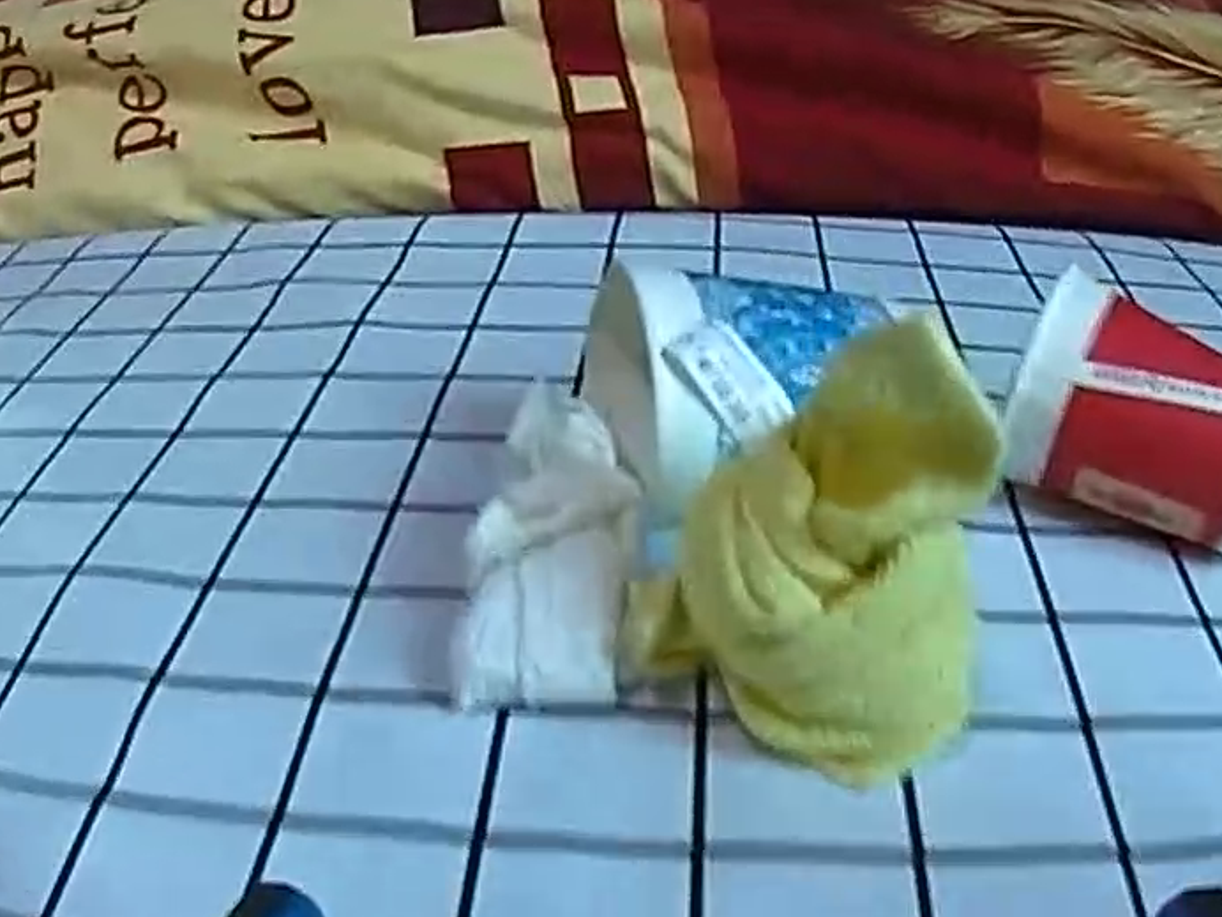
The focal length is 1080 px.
What's the actual width across the yellow cloth? 6.1 cm
At what distance from the camera does the red paper cup appear? 27.2 cm
The yellow cloth is how far from the camera? 20.7 cm
